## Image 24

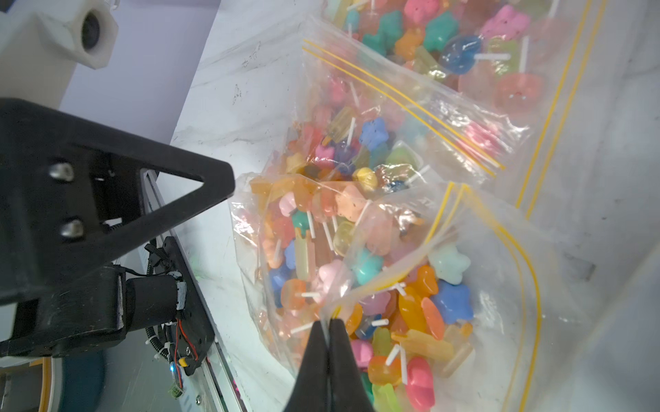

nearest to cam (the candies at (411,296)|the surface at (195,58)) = The candies at (411,296).
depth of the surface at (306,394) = 6.0 centimetres.
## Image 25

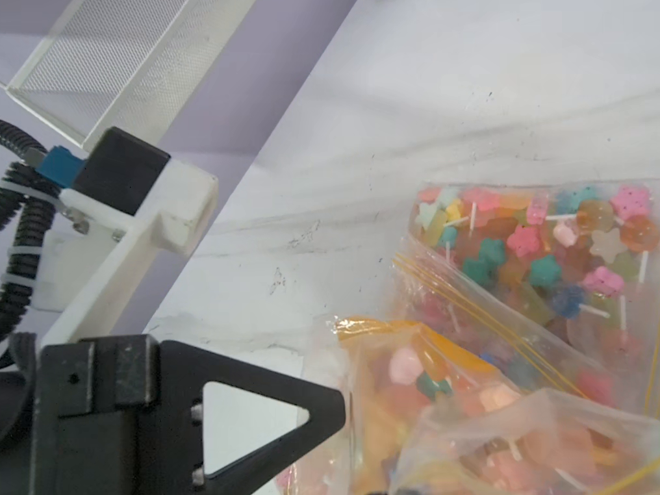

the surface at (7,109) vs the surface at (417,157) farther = The surface at (7,109).
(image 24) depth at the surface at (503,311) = 12.7 centimetres.
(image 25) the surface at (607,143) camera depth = 30.0 centimetres.
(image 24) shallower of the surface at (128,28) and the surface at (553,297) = The surface at (553,297).
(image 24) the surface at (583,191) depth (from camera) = 11.5 centimetres.
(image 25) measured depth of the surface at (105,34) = 46.3 centimetres.
